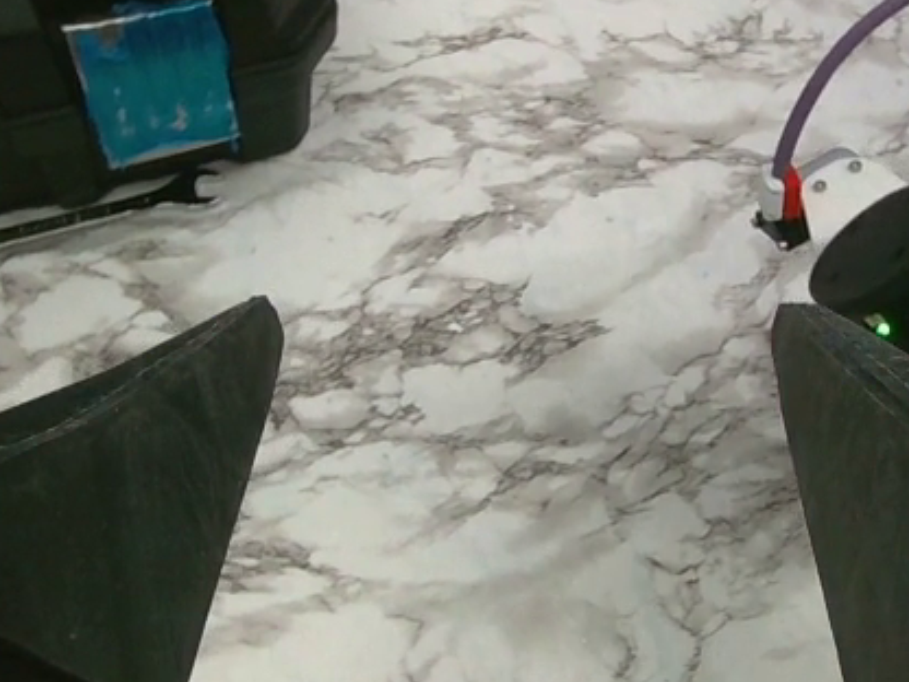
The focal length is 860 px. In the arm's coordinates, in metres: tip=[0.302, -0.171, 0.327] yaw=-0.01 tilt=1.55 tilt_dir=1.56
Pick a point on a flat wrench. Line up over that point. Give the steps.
Flat wrench: pixel (71, 219)
Where the gripper would land: (405, 674)
Offset right in the image ≈ -0.214 m
Offset up in the image ≈ 0.218 m
Image right, in the arm's axes = (cos(yaw), sin(yaw)) = (cos(-0.01), sin(-0.01)) = (1.000, -0.010)
Image up, in the arm's axes = (-sin(yaw), cos(yaw)) = (0.010, 1.000)
Move = offset right * image right + offset up * image up = -0.214 * (1.000, -0.010) + 0.218 * (0.010, 1.000) = (-0.212, 0.220) m
New position = tip + move = (0.302, -0.171) + (-0.212, 0.220) = (0.090, 0.049) m
Length of the move = sqrt((-0.212)^2 + 0.220^2) = 0.306 m
Lined up before the move (within 0.02 m)? 0.306 >= 0.02, so no
